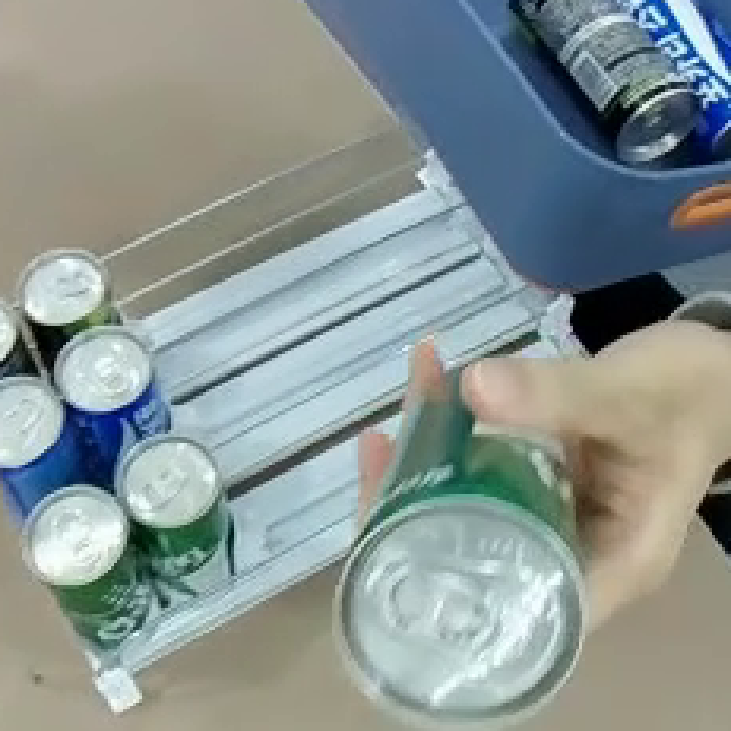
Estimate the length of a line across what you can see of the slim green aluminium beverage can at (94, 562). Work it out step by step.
True size ≈ 4.5 cm
Endpoints: (55, 593), (128, 536)
Size in the image = √((128 - 55)² + (593 - 536)²) = 93 px
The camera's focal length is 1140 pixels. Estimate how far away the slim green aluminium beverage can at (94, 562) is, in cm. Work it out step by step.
Distance from the camera = focal length × true size / size in the image = 1140 × 4.5 / 93 = 55.2 cm
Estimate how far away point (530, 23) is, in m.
0.574
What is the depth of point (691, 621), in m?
0.692
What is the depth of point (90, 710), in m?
0.650
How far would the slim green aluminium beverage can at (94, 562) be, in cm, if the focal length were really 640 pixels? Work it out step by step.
Distance from the camera = focal length × true size / size in the image = 640 × 4.5 / 93 = 31.0 cm
